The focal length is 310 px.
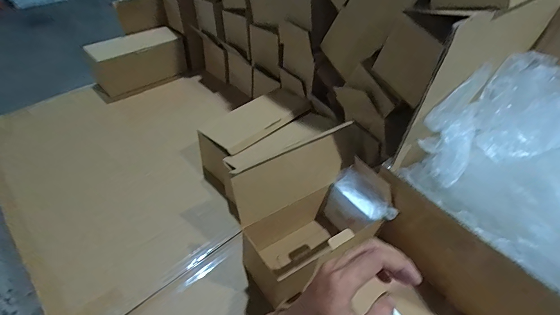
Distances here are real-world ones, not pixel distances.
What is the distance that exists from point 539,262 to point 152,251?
0.520 meters

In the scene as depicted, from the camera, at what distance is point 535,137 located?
41.2 centimetres

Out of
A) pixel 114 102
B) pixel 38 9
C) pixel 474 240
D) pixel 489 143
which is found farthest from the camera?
pixel 38 9

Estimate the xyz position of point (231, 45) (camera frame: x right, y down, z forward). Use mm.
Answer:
(-112, -260, 724)

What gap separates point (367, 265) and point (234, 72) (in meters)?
0.638

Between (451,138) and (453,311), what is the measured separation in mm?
259

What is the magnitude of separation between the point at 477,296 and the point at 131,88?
2.669 ft

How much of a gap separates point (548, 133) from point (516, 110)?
0.051m

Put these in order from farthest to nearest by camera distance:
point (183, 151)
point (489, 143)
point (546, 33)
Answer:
point (183, 151) > point (546, 33) > point (489, 143)

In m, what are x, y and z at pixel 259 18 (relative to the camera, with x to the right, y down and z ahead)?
(-0.042, -0.289, 0.650)

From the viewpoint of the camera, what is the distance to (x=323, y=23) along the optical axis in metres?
0.539

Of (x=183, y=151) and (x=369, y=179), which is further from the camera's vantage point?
(x=183, y=151)

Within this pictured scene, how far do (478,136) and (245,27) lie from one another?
0.496m

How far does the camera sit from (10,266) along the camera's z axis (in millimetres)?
1238

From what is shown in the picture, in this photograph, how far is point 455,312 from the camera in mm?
461

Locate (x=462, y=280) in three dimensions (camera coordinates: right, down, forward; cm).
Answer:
(25.9, 17.4, 44.4)

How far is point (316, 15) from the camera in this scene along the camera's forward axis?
53.7 centimetres

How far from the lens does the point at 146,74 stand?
2.547 feet

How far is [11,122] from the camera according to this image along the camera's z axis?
2.255ft

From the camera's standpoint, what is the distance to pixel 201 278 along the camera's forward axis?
474mm

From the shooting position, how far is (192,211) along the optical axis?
1.814 ft

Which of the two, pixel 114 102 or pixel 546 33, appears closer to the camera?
pixel 546 33

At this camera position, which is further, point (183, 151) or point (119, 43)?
point (119, 43)
